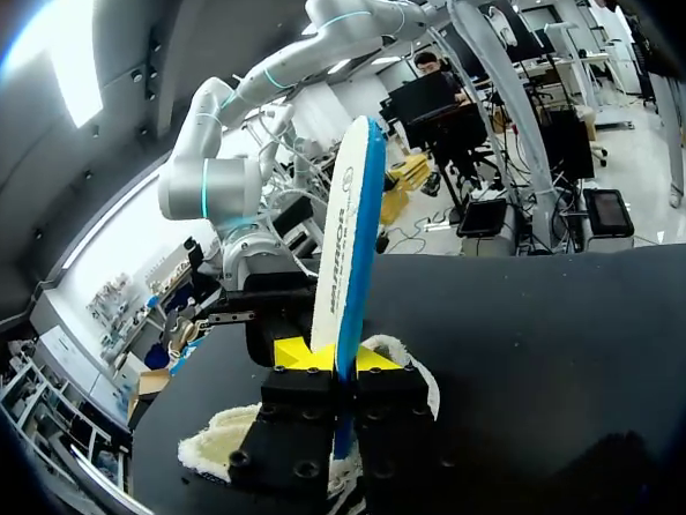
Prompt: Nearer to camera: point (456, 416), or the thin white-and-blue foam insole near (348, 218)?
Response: The thin white-and-blue foam insole near (348, 218).

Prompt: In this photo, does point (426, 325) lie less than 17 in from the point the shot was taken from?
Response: Yes.

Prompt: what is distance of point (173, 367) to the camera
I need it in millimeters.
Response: 936 mm.

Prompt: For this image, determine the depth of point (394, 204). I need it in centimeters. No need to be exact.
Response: 227 cm.

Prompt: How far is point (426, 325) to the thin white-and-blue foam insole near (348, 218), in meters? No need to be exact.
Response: 0.16 m.

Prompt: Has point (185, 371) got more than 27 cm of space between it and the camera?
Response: Yes.

